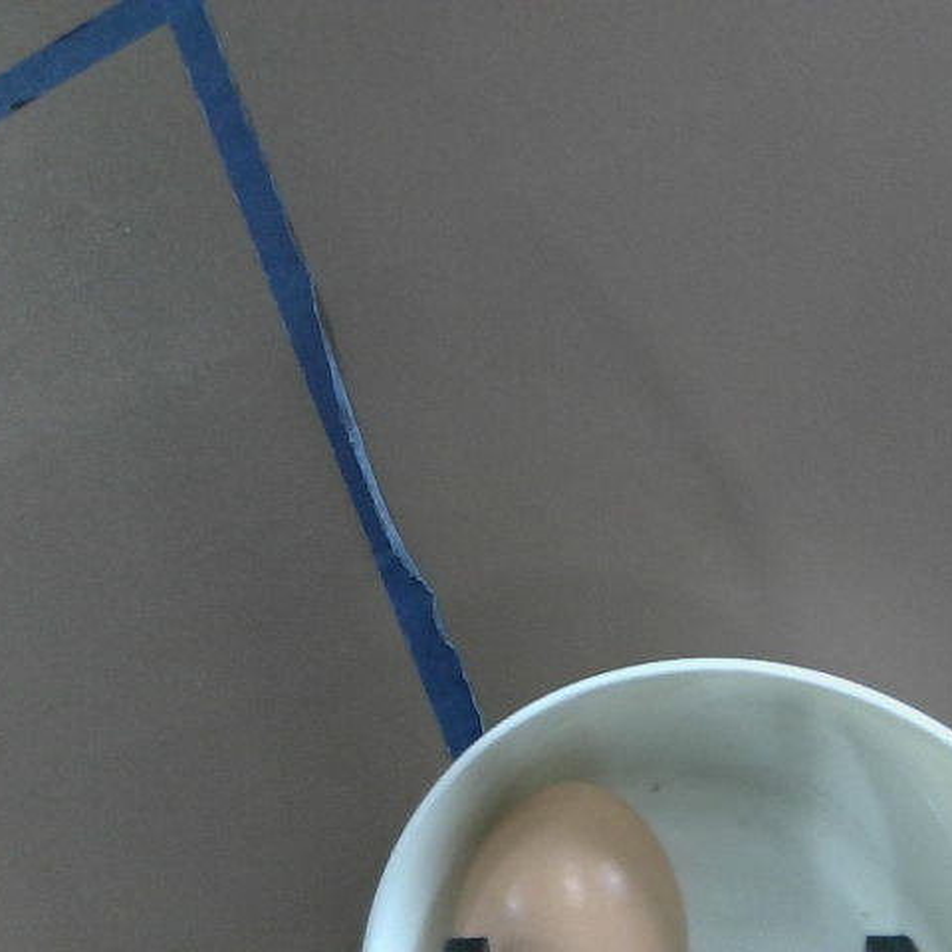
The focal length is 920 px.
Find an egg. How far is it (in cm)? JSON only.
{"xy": [568, 873], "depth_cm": 16.1}
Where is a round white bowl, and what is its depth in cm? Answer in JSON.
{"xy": [824, 818], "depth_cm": 18.5}
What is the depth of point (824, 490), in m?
0.186
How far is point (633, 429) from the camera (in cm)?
19.4
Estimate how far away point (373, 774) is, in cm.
20.7
